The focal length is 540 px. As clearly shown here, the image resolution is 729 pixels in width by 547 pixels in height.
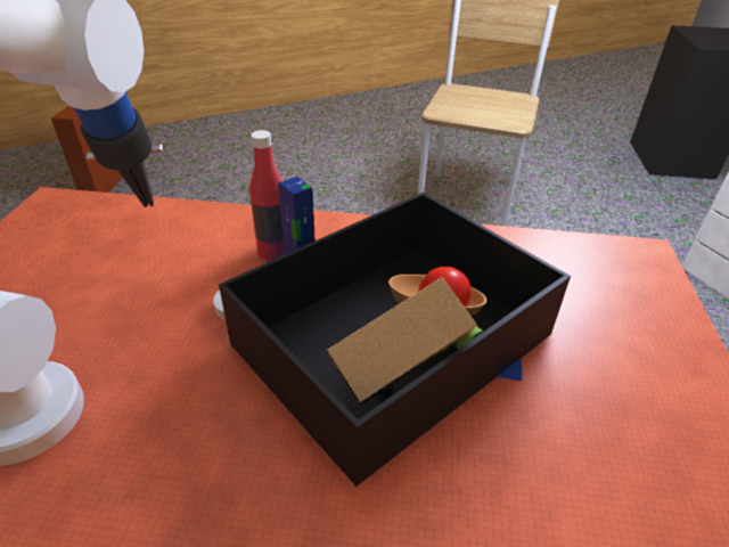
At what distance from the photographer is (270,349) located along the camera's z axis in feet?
2.233

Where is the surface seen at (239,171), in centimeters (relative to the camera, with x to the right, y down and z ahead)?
(-63.2, -51.7, 271.9)

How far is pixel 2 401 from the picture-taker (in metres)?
0.629

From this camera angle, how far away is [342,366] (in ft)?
2.077

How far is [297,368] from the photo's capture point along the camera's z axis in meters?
0.632

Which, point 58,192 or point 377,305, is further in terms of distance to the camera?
point 58,192

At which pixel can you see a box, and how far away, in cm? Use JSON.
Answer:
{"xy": [401, 340], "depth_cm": 64.4}

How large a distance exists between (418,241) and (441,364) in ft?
1.315

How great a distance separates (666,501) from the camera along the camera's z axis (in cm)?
63.4

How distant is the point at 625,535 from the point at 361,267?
1.755 ft

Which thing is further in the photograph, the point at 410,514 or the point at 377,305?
the point at 377,305

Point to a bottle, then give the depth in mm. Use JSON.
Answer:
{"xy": [265, 198], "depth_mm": 892}

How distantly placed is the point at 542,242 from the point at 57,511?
882 mm

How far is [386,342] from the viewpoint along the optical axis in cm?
64.3

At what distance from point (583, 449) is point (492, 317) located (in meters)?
0.250

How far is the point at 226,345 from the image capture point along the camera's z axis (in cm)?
81.5

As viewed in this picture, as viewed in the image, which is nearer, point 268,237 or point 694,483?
point 694,483

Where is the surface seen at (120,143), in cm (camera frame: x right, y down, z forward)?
(-33.6, -17.9, 73.8)

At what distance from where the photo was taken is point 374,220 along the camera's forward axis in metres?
0.885
